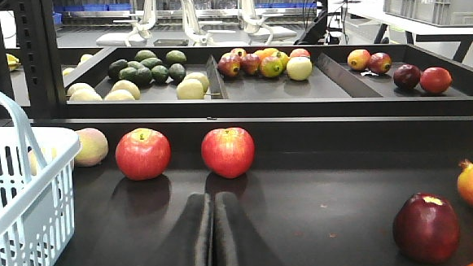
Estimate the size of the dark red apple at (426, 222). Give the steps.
Actual size: about 8.3 cm
Edges: (426, 194), (426, 262)
Apparent size = 262 - 194 = 68 px
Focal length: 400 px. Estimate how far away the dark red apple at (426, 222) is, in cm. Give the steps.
Distance from the camera = focal length * actual size / apparent size = 400 * 8.3 / 68 = 48.8 cm
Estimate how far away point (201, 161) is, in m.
0.807
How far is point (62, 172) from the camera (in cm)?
51.2
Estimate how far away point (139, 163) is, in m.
0.692
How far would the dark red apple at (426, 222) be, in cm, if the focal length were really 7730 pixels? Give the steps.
Distance from the camera = focal length * actual size / apparent size = 7730 * 8.3 / 68 = 943.5 cm
